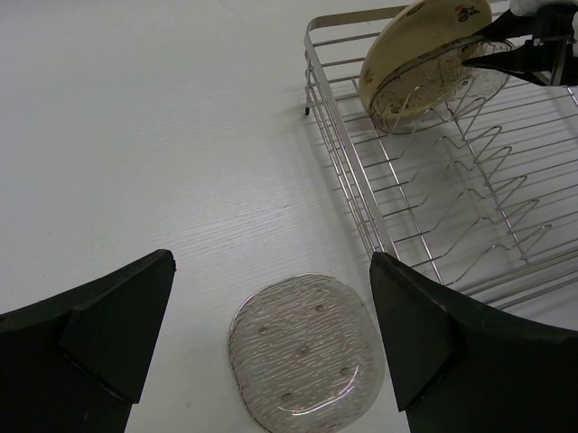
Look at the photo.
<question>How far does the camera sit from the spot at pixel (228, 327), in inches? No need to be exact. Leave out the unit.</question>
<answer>14</answer>
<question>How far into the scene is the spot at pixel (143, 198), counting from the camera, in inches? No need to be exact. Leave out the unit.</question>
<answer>15</answer>
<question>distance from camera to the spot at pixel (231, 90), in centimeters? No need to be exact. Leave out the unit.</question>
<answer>43</answer>
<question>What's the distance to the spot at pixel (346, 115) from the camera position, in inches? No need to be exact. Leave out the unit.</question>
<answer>17</answer>
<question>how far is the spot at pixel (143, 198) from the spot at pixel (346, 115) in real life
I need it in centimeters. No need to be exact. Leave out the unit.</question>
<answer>26</answer>
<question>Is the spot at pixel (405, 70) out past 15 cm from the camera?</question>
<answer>yes</answer>
